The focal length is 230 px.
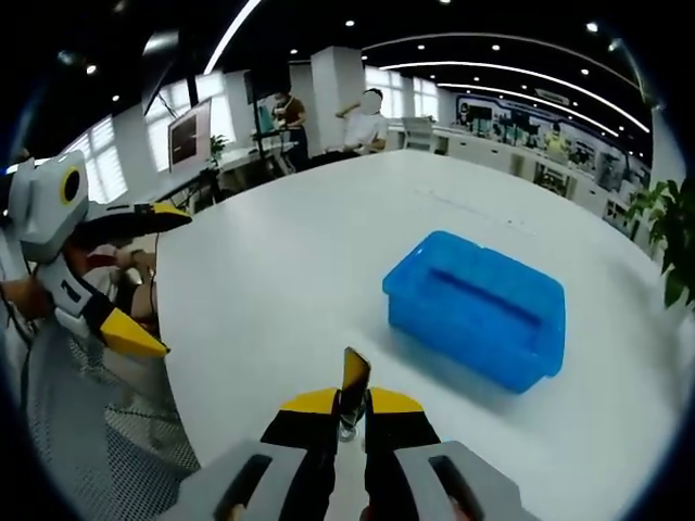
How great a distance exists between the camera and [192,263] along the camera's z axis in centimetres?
34.2

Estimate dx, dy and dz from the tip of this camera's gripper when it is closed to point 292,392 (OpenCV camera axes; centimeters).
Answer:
(-5.2, 3.6, 4.6)

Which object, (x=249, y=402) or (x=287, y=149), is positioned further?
(x=287, y=149)

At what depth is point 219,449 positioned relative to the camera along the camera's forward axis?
0.408 feet

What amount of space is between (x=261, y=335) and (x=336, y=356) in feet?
0.272

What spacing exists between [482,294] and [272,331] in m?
0.236

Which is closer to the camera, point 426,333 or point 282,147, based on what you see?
point 426,333

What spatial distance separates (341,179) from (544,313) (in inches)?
22.93

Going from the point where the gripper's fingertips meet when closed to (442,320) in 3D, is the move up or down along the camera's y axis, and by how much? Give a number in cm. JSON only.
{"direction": "up", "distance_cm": 2.7}

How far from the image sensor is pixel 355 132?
1.919m

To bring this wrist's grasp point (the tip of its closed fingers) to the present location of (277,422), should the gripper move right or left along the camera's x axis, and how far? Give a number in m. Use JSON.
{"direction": "left", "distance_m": 0.030}

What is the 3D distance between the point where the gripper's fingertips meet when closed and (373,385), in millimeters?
58

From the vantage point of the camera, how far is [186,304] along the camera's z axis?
0.855 feet

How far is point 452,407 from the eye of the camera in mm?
149

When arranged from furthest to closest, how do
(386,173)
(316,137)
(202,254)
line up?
(316,137) > (386,173) > (202,254)

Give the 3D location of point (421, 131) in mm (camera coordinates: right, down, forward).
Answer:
(860, -1736, 2261)

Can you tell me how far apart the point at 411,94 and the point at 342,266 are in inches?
244.10

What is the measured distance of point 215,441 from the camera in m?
0.130

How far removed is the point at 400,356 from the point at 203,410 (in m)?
0.190

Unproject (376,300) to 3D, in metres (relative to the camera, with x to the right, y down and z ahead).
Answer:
(0.028, 0.026, 0.249)

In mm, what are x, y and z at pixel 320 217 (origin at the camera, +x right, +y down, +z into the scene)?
(-55, -111, 419)

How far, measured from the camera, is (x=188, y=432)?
0.130 metres

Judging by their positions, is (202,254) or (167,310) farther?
(202,254)

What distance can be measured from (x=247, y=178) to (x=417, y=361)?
2.650m

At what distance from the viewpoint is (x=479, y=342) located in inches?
5.93

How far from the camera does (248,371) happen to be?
18.6 cm

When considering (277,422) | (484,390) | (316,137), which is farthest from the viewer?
(316,137)
